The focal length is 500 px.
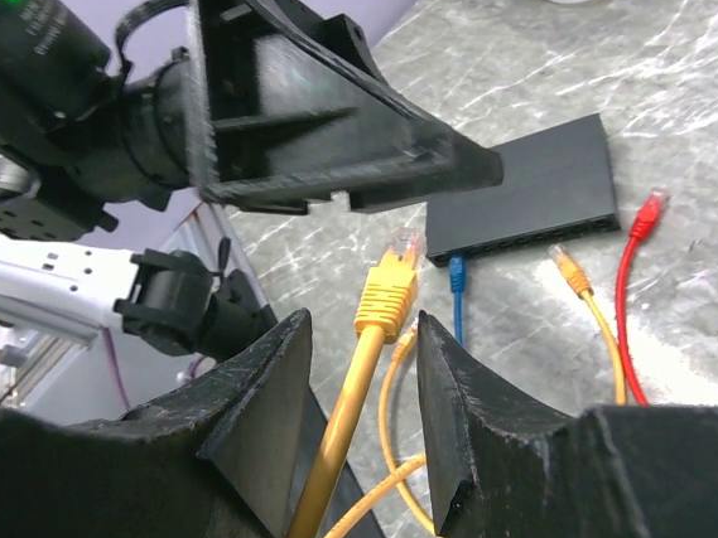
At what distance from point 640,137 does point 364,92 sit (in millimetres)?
328

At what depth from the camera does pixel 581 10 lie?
1.600ft

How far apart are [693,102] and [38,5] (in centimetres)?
43.0

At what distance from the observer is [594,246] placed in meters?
0.37

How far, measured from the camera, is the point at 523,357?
371mm

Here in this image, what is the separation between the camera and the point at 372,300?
128 mm

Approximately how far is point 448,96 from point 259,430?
1.725 ft

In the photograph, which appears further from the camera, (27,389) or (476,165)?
(27,389)

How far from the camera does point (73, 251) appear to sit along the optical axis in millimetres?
437

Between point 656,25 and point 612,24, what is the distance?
0.137 feet

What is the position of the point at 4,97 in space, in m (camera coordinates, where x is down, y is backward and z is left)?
(-0.070, -0.207, 0.145)

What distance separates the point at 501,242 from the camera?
0.41m

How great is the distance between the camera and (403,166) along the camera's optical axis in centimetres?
15.4

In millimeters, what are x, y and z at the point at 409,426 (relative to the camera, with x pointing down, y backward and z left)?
(128, -401, -41)

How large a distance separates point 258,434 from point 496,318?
337 millimetres

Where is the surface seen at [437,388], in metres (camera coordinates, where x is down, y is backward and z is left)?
(0.022, -0.092, -0.015)

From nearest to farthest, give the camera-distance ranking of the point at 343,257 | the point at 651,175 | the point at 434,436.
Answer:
the point at 434,436 < the point at 651,175 < the point at 343,257

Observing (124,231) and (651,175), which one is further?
(124,231)

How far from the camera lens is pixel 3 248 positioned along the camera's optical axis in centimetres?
41.3

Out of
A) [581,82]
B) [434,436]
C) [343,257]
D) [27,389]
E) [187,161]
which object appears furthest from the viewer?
[27,389]

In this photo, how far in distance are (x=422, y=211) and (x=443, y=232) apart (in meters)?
0.07

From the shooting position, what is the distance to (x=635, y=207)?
36.8 cm

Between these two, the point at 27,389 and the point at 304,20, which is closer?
the point at 304,20
